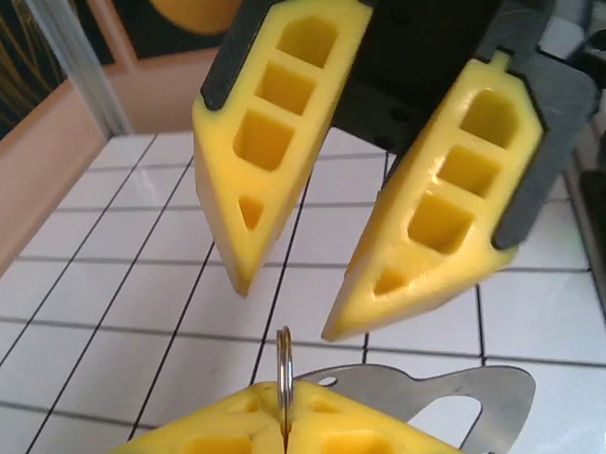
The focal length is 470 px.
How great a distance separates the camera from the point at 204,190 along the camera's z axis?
0.333 feet

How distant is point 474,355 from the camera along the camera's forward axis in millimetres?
411

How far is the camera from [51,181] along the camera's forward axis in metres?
0.756

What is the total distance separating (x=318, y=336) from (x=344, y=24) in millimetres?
384

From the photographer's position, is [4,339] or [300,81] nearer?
[300,81]

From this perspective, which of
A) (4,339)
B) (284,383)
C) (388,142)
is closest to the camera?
(284,383)

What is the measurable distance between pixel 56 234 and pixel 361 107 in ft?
2.086

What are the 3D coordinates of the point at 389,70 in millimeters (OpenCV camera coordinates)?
(25, -45, 136)

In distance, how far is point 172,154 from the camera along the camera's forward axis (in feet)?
2.474

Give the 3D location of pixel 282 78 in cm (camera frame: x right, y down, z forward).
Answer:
(-0.4, -3.1, 9.8)

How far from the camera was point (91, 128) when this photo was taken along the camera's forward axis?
2.813 ft

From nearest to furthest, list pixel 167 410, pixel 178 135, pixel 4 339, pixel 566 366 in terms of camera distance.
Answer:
pixel 566 366, pixel 167 410, pixel 4 339, pixel 178 135

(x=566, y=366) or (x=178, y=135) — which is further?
(x=178, y=135)

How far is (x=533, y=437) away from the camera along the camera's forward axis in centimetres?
35.5

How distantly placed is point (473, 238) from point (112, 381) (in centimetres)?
45.6

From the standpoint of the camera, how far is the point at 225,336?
1.553 feet

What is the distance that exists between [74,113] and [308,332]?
62.2 centimetres

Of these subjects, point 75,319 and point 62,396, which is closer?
point 62,396

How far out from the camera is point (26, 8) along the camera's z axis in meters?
0.713

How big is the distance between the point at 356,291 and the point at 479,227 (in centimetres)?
2.7

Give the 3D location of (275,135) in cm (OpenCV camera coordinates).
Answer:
(-0.6, -1.9, 9.8)

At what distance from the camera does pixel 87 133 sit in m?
0.843

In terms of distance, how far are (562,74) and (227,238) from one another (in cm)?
7.6
